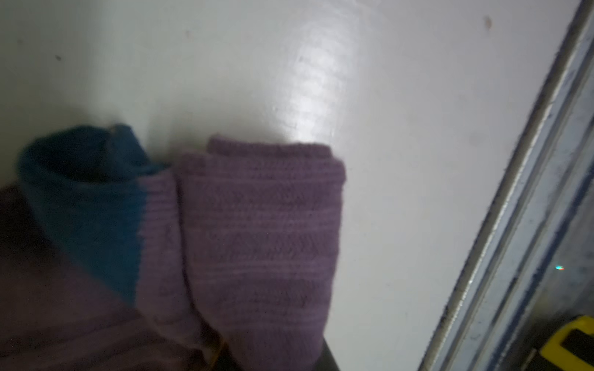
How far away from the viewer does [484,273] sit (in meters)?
0.16

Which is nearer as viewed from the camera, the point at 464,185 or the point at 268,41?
the point at 268,41

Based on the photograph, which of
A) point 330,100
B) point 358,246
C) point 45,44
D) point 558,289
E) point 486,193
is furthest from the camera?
point 558,289

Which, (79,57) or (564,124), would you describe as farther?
(564,124)

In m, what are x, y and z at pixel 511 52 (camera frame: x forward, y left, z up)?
(0.118, -0.093, 0.054)

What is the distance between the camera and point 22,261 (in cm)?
6.1

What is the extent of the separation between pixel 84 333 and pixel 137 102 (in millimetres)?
69

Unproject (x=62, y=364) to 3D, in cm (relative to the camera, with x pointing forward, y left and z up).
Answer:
(6.9, 7.4, -5.2)

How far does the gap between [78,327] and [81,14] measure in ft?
0.28

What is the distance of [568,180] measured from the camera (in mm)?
159

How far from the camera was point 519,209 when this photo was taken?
0.15 metres

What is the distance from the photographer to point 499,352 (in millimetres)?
186

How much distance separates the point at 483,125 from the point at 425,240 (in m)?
0.06

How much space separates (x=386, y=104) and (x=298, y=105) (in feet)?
0.12

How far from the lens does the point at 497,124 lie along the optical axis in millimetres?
127

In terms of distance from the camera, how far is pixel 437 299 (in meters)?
0.15

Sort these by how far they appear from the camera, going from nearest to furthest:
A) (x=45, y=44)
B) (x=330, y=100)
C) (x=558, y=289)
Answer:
1. (x=45, y=44)
2. (x=330, y=100)
3. (x=558, y=289)

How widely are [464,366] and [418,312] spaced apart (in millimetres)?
72

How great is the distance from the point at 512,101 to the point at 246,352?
152mm

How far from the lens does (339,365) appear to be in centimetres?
13.3

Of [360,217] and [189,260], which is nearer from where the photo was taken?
[189,260]

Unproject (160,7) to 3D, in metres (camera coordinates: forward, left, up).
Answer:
(0.065, 0.038, 0.045)

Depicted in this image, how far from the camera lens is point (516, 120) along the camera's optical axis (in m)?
0.13
